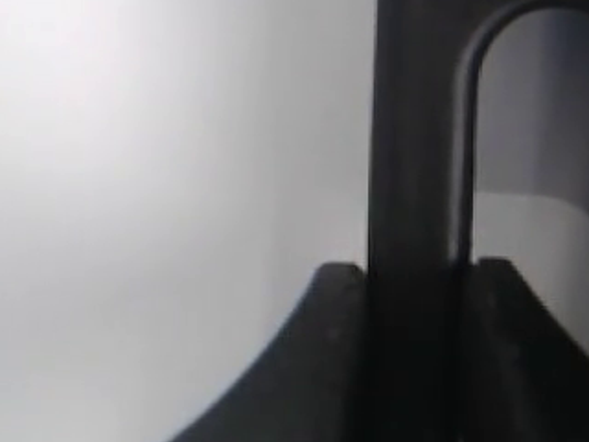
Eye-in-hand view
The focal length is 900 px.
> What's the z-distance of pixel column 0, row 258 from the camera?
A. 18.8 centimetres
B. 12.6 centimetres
A
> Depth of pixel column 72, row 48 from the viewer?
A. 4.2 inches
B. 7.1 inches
B
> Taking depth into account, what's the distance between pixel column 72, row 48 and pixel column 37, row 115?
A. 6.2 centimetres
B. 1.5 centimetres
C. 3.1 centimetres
B
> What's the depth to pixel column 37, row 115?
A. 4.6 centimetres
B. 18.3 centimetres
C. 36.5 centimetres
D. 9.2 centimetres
B
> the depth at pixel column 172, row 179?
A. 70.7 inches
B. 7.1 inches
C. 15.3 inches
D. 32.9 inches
B
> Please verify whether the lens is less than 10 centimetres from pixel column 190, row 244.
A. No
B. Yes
A
